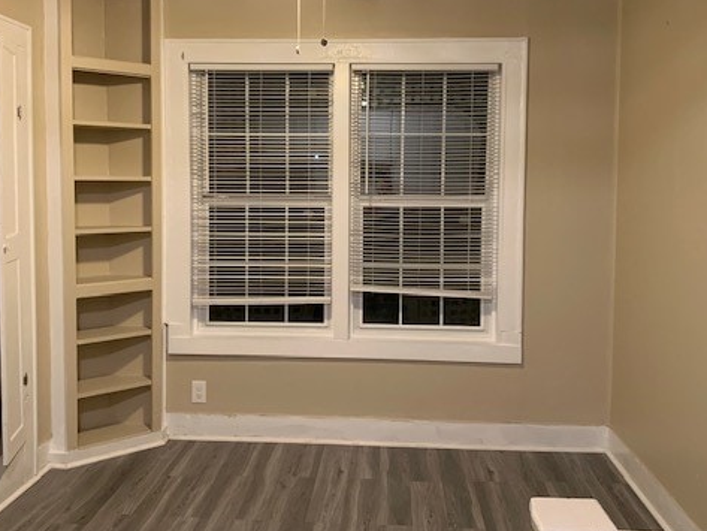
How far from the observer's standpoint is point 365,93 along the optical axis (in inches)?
156

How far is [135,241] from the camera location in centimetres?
397

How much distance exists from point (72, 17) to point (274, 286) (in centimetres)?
191

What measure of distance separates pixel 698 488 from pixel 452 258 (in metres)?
1.73

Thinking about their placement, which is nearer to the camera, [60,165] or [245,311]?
[60,165]

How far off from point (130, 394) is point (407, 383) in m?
1.64

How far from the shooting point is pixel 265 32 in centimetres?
390

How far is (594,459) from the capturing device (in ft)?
12.8

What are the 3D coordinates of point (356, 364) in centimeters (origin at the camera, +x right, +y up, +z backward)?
(2, -59, -409)

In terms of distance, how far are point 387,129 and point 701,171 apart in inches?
68.8

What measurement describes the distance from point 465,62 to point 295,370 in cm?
207

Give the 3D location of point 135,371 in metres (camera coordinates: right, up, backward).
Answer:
(-1.31, -0.63, -4.06)

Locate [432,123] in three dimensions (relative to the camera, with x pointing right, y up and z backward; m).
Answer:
(0.47, 0.84, -3.96)

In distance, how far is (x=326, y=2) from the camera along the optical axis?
3.85 m

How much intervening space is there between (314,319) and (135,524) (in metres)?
1.55

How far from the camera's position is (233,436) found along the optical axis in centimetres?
412

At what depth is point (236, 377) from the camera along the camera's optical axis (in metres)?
4.11

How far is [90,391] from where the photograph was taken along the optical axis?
3766mm

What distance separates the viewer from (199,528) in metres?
3.05
